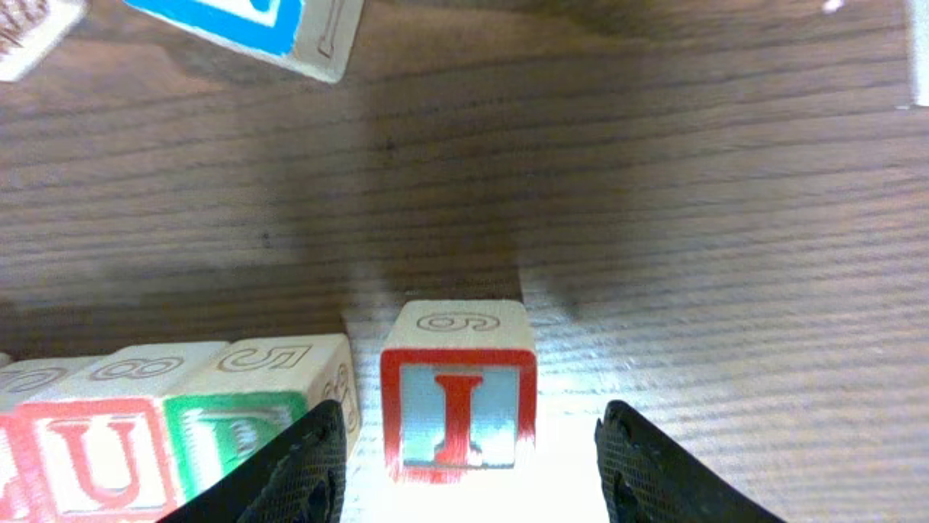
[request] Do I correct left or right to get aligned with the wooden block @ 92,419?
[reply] left
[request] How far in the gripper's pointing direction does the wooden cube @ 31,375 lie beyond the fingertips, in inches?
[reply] 0.7
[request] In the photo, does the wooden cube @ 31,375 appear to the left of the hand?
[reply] Yes
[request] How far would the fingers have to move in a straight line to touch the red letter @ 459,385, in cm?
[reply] 1.2
